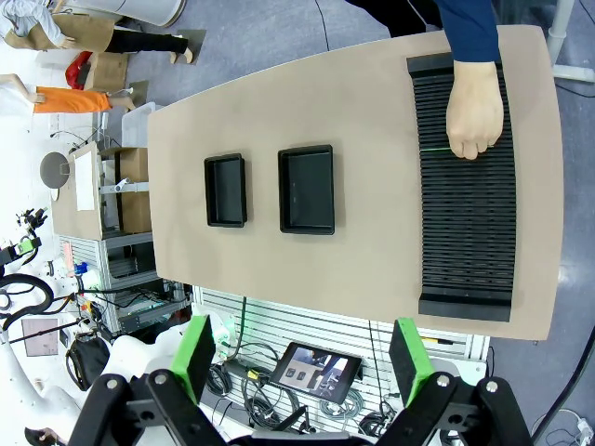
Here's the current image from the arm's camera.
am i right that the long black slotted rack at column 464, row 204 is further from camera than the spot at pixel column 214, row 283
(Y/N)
N
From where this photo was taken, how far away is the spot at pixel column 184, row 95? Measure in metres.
2.226 metres
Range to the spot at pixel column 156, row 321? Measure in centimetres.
238.6 centimetres
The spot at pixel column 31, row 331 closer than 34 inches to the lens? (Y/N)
N
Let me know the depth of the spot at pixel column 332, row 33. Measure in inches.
60.2 inches
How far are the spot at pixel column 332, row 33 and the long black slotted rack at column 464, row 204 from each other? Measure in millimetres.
1400 millimetres
